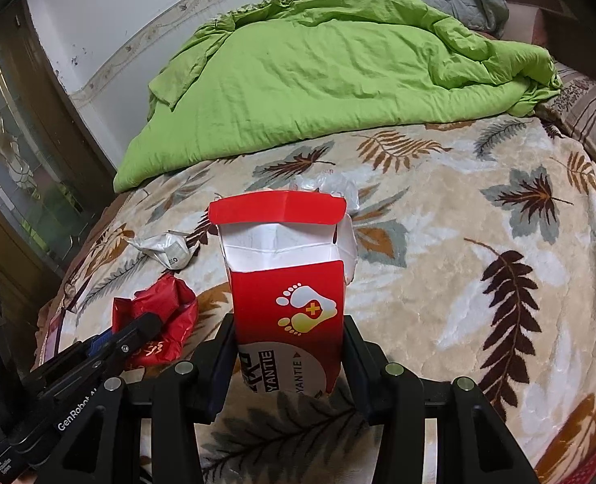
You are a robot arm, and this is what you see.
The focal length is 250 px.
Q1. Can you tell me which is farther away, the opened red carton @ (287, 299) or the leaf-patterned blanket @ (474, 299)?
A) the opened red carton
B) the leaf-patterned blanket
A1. B

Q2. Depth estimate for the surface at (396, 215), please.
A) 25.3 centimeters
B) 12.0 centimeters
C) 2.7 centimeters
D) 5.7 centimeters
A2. A

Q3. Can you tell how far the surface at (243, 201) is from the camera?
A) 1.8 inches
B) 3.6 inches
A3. B

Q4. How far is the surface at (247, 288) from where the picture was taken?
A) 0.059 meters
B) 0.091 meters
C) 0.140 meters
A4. B

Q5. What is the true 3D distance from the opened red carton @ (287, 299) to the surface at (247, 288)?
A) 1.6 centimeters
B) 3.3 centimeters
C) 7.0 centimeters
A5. A

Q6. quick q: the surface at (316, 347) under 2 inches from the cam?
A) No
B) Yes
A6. A

